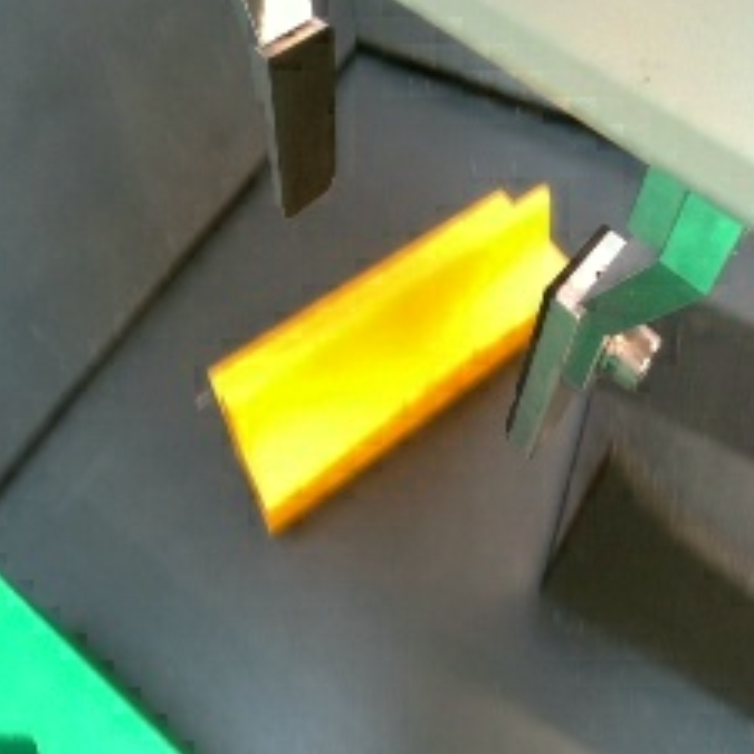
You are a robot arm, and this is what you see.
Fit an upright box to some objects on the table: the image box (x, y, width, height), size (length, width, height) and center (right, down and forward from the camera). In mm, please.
- yellow plastic block: [211, 188, 355, 345], [147, 48, 50], [11, -5, 220] mm

